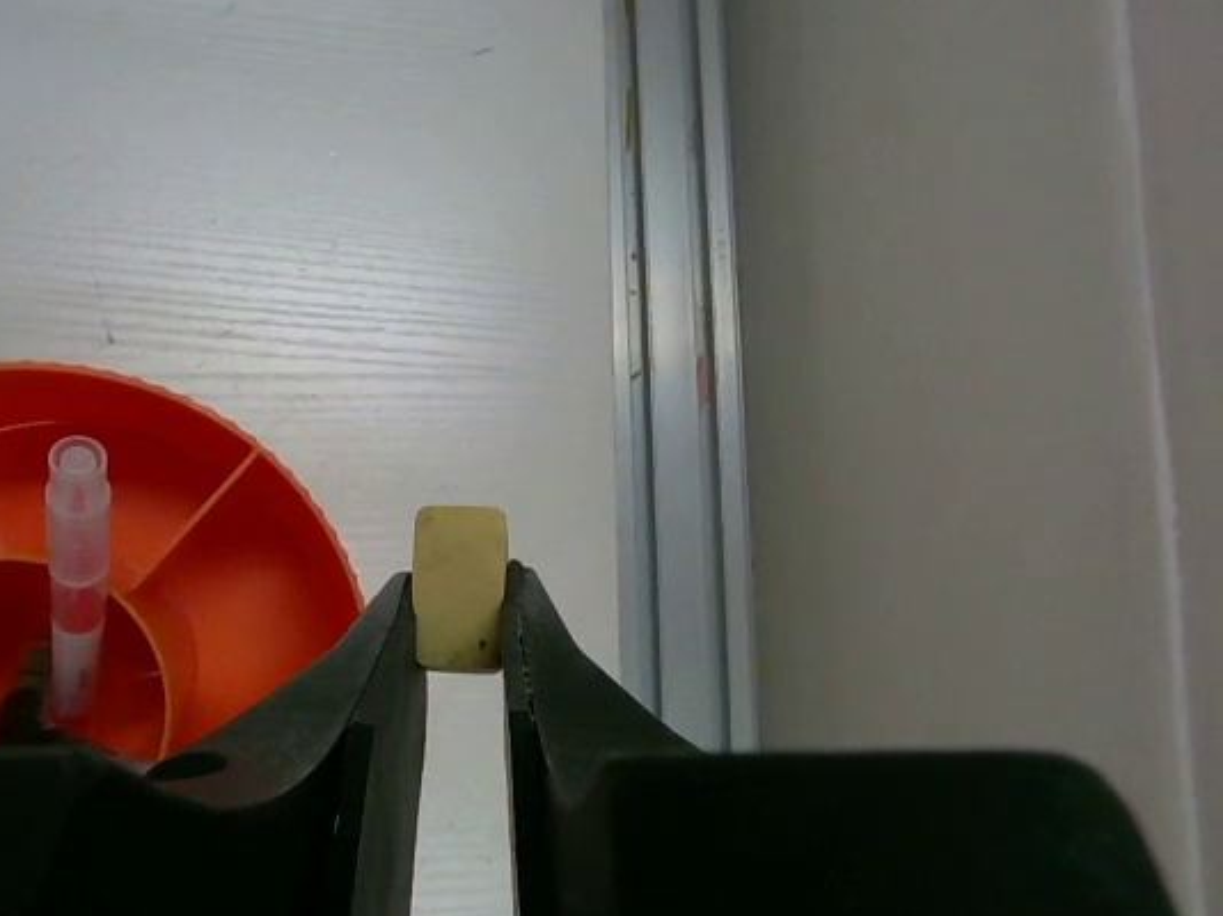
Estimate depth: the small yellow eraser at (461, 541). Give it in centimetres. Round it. Approximately 13 centimetres.
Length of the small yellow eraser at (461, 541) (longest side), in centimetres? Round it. Approximately 2 centimetres.
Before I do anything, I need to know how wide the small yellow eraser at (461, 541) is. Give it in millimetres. Approximately 13 millimetres.
